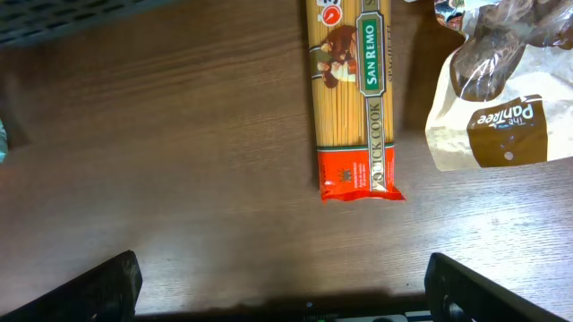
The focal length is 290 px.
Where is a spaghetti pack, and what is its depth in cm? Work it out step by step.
Location: (349, 22)
Edges: (313, 102), (391, 97)
Apparent size = sqrt((391 - 313)^2 + (102 - 97)^2) = 78 px
Real size ≈ 7.9 cm
Depth = focal length * real size / apparent size = 290 * 7.9 / 78 = 29.4 cm
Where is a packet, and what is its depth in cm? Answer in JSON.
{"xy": [498, 125], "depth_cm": 28.4}
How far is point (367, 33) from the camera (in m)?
0.282
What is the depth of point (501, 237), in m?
0.324
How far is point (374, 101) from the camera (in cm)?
29.2
